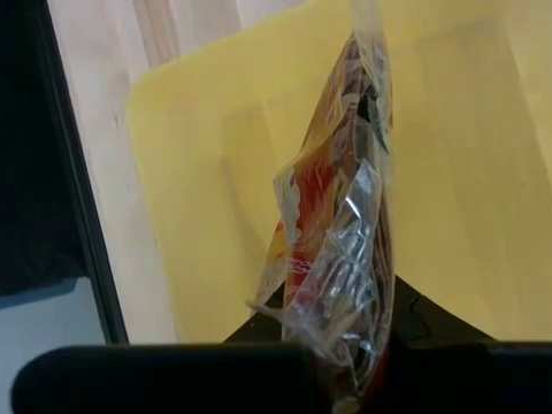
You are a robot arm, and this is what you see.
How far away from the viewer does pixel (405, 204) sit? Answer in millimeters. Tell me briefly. The range from the camera to pixel (405, 204) is 200 mm.
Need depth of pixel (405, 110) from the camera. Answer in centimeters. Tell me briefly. Pixel (405, 110) has a depth from the camera of 19.7 cm.
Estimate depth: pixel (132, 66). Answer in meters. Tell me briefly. The estimated depth of pixel (132, 66) from the camera is 0.266 m.
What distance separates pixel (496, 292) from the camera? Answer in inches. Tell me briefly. Pixel (496, 292) appears at a camera distance of 7.2 in.
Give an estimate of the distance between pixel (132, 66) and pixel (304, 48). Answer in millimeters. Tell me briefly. distance from pixel (132, 66) to pixel (304, 48) is roughly 125 mm
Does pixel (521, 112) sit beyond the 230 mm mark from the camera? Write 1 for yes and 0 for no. 0
